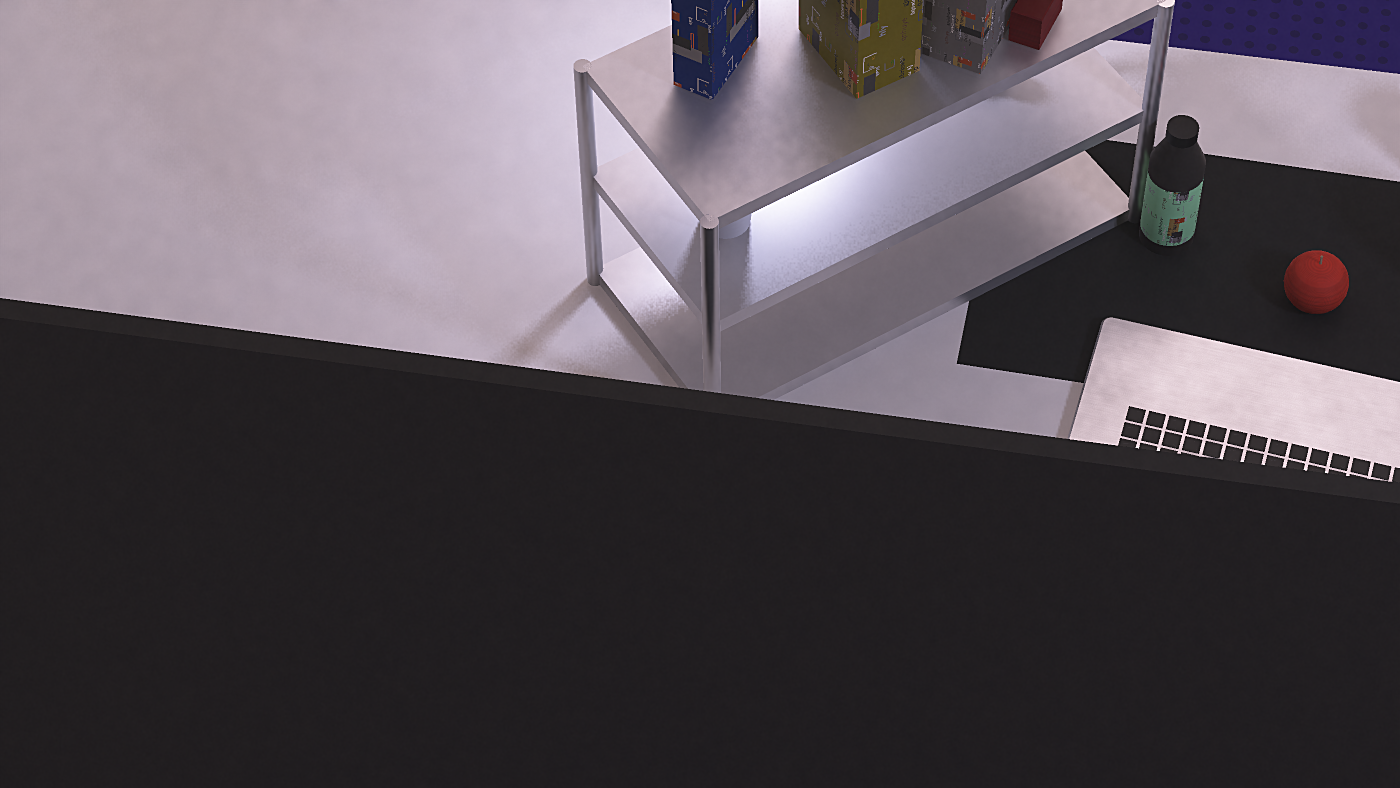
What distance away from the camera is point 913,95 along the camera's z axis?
2.881 metres

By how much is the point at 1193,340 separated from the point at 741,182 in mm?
516

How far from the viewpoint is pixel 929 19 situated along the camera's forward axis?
9.422ft

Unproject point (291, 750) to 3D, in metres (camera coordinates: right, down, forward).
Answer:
(-0.395, 0.345, 3.170)

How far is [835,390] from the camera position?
10.053 feet

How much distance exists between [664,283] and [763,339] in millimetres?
116

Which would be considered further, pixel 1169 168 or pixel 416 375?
pixel 1169 168

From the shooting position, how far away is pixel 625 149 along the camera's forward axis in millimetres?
3248

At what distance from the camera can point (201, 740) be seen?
318.5cm

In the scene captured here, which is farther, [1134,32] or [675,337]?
[1134,32]

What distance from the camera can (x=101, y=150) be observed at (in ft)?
10.684

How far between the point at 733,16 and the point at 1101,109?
411 millimetres

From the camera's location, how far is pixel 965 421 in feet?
9.976

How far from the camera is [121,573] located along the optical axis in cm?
296.4

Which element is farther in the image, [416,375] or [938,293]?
[938,293]

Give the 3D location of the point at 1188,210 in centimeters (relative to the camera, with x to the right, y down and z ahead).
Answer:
(46.3, -17.4, 310.8)

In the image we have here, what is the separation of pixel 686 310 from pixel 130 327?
0.625 meters
